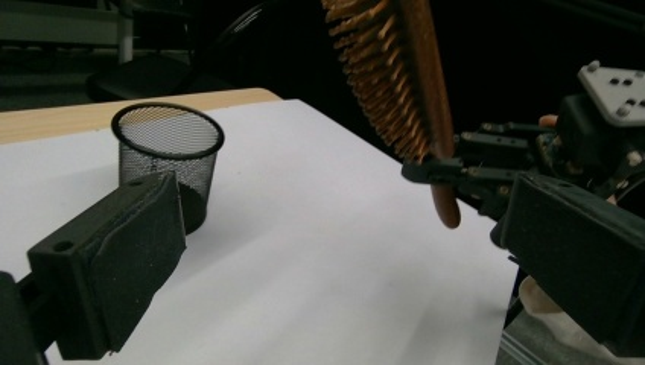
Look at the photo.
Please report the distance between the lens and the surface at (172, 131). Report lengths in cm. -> 32.8
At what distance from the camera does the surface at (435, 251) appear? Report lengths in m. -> 0.439
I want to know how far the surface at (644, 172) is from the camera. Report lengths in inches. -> 8.0
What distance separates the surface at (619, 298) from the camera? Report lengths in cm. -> 6.4
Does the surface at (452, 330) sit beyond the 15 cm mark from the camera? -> yes
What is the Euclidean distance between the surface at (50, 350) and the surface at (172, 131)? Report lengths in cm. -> 19.9
